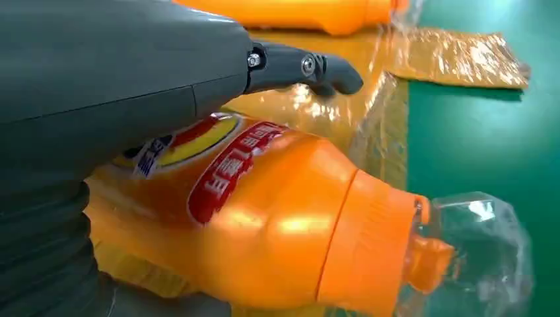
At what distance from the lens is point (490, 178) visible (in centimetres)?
20.5

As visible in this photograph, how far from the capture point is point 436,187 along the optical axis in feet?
0.665

